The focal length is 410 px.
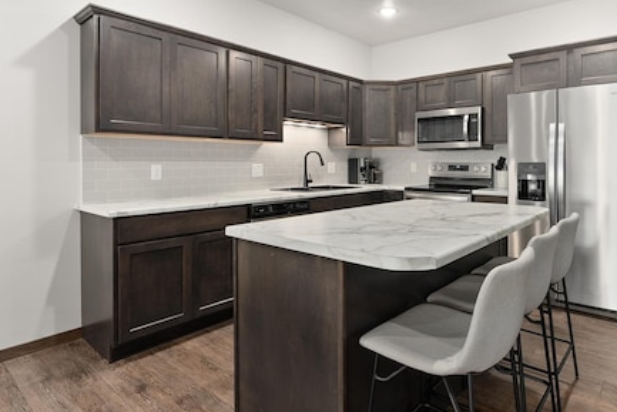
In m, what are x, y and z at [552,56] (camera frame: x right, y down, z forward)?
(2.16, -1.32, 3.27)

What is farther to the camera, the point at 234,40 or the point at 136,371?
the point at 234,40

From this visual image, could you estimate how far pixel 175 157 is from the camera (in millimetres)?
3487

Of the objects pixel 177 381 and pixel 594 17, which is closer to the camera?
pixel 177 381

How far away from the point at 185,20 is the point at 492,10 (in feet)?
9.90

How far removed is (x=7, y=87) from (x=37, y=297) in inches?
53.1

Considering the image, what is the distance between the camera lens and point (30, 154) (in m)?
2.83

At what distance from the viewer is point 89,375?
259cm

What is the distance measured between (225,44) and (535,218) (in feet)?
8.79

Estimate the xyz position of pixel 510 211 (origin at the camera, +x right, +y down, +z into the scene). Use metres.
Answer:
(1.17, 0.03, 2.23)

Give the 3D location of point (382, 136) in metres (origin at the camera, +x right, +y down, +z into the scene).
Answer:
(0.93, -0.87, 4.88)

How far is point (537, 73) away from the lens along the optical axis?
3.38 meters

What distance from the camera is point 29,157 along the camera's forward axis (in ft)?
9.26

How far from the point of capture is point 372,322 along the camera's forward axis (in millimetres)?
1554

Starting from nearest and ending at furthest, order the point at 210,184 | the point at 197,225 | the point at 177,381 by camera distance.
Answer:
the point at 177,381
the point at 197,225
the point at 210,184

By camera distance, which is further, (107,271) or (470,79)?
(470,79)

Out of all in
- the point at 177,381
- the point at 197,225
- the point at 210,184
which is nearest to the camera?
the point at 177,381

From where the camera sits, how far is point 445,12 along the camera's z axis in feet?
13.2

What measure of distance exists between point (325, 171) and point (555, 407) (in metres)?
3.49

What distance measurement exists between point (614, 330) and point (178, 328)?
3.15 m

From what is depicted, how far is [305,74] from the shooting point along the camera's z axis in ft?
13.5

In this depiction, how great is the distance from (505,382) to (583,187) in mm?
1768

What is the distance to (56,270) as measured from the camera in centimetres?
299
